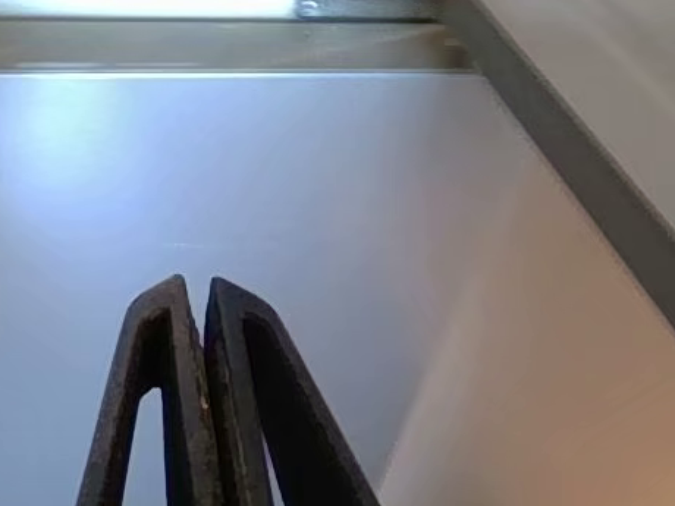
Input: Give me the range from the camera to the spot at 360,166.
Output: 0.611m
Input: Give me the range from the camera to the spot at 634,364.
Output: 0.919m
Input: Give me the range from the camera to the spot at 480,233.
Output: 0.683m
